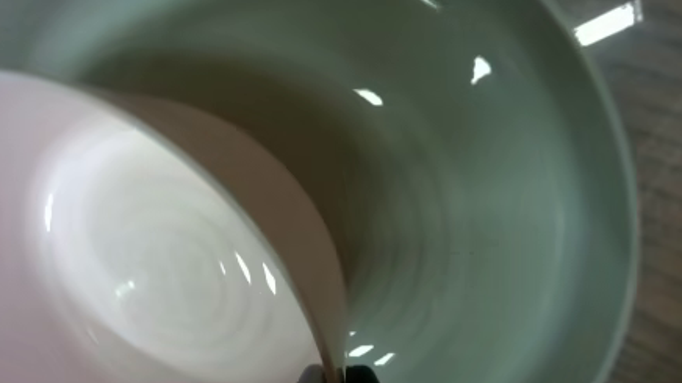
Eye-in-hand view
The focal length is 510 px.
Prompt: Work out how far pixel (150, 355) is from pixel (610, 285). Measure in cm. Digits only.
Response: 14.7

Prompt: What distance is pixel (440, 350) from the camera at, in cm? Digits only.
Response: 16.8

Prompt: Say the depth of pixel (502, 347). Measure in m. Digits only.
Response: 0.163

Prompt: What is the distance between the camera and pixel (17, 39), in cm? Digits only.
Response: 16.4

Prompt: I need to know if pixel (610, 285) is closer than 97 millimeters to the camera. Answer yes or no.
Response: no

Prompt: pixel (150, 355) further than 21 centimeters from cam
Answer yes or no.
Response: no

